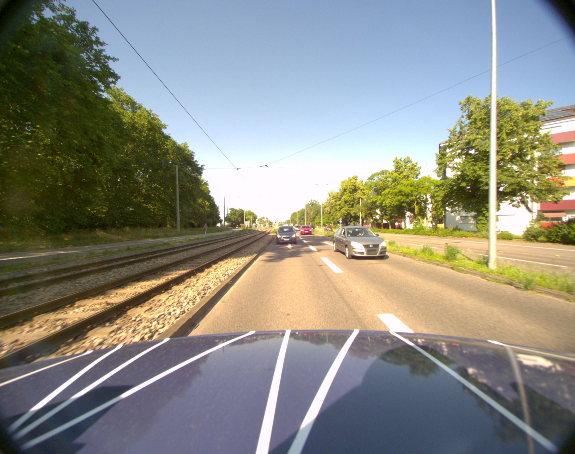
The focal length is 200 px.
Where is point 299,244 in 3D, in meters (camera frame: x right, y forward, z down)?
(0.89, 16.62, 1.22)

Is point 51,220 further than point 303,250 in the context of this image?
Yes

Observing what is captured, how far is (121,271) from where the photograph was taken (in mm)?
7068

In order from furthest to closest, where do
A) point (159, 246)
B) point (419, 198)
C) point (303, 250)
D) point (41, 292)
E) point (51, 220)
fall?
point (419, 198) > point (51, 220) > point (159, 246) > point (303, 250) > point (41, 292)

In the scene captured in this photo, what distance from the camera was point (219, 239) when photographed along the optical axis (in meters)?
24.6

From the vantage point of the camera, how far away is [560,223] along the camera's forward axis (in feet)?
44.5

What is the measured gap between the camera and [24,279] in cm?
623

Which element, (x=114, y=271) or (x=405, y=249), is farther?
(x=405, y=249)

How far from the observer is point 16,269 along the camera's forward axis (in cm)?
662

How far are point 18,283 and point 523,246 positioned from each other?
76.5 feet

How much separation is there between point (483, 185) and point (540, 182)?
4.19 metres

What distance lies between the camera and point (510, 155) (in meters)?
17.4

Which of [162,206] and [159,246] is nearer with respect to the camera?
[159,246]

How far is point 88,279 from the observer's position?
593cm

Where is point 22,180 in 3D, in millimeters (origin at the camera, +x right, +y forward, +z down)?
(-14790, 11242, -2703)

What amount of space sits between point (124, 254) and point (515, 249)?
854 inches

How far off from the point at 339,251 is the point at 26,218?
71.9 ft

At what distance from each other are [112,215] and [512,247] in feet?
131

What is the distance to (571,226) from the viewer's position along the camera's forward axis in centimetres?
1293

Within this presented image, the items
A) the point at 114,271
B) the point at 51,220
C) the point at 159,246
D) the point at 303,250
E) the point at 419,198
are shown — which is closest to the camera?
the point at 114,271

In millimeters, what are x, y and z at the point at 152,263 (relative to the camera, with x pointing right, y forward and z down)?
(-5782, 8552, 1429)

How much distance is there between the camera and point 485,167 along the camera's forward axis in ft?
54.9

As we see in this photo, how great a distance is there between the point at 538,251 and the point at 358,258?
1025cm
